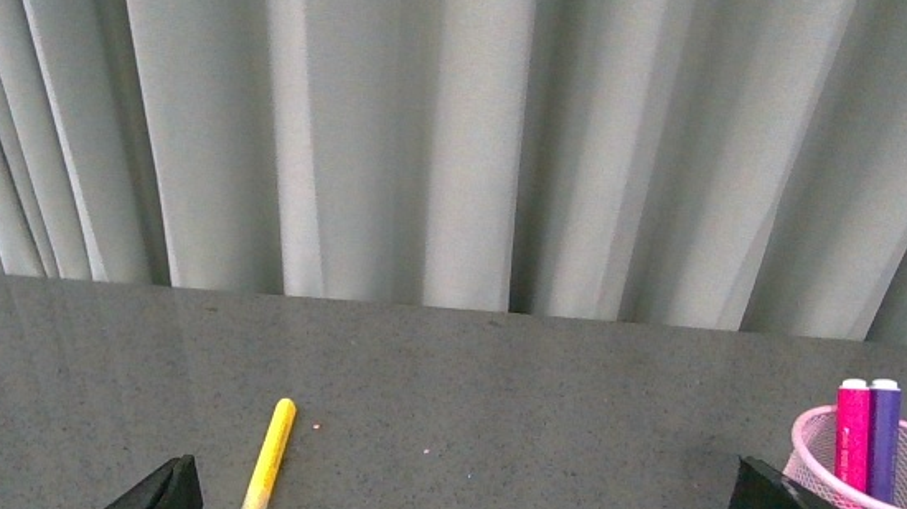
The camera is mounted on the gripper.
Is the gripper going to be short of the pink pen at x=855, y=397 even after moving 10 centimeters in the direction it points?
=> Yes.
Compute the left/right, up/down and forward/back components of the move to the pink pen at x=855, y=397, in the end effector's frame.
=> Right 25.3 centimeters, down 14.3 centimeters, forward 23.1 centimeters.
